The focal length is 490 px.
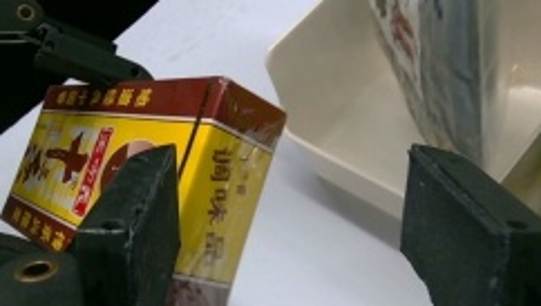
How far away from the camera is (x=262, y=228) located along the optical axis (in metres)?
0.322

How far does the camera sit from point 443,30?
17.5 centimetres

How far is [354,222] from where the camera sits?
0.301m

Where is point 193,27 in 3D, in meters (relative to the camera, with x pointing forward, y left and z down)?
(0.527, 0.085, -0.137)

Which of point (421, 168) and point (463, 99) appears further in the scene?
point (463, 99)

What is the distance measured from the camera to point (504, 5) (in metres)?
0.164

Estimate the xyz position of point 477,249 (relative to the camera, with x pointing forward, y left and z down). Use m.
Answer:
(0.074, -0.031, 0.014)

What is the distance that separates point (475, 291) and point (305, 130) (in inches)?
10.07

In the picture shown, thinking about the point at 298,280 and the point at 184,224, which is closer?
the point at 184,224

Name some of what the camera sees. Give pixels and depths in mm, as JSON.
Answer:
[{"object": "tray", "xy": [338, 94], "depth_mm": 341}, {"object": "box", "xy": [211, 190], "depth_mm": 115}]

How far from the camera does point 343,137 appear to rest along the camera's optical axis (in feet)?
1.130

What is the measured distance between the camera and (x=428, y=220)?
0.292 ft

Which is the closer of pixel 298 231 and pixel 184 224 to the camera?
pixel 184 224

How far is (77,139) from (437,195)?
11.9 cm

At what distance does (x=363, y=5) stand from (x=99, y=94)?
0.723 ft

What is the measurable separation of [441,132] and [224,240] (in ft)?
0.471

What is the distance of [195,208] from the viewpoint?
0.112 meters

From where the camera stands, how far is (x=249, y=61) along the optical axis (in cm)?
44.9
